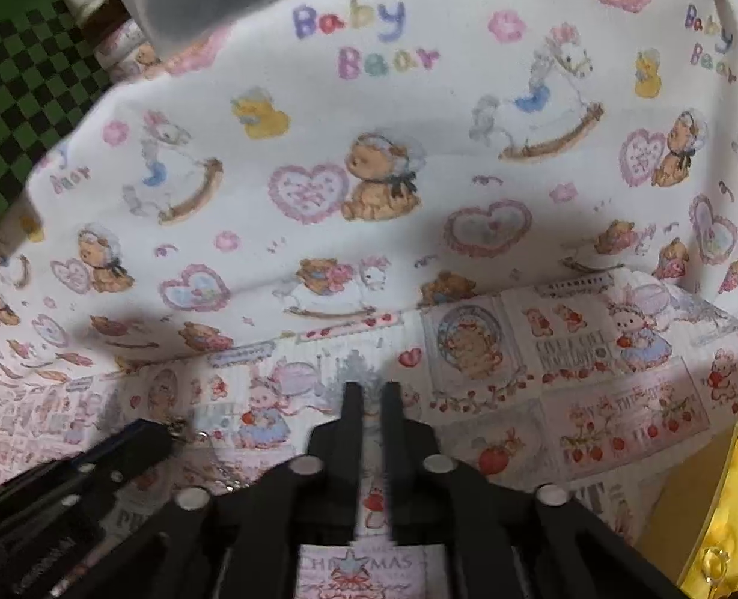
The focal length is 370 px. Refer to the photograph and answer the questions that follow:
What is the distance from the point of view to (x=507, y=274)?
158 millimetres

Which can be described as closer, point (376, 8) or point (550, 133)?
point (376, 8)

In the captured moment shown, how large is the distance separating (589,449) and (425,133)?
12.0 centimetres

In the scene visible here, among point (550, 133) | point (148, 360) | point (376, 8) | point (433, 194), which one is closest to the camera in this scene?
point (376, 8)

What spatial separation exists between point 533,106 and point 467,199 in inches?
1.73

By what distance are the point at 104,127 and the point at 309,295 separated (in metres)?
0.113

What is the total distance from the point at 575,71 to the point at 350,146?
3.00 inches

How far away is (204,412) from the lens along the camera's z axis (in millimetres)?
171

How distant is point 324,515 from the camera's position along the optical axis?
69mm

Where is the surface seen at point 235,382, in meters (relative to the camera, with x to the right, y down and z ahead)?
(-0.068, 0.042, 0.176)

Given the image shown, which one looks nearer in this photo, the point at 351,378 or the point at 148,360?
the point at 351,378

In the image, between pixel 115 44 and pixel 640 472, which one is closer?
pixel 640 472

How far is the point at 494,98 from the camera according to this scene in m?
0.091

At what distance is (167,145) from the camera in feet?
0.345

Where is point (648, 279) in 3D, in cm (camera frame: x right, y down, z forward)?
(13.8, -1.0, 14.3)

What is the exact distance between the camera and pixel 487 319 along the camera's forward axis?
0.154 meters

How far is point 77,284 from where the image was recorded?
0.146m

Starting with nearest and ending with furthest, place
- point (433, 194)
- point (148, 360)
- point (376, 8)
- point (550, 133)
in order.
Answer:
point (376, 8), point (550, 133), point (433, 194), point (148, 360)

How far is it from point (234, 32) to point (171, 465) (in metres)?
0.190

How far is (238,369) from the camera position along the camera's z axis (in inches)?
7.11

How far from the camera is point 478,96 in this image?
9.1 cm

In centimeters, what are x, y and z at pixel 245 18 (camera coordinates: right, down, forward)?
(-3.6, -8.2, 8.0)

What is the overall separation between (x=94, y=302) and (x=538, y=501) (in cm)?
20.8
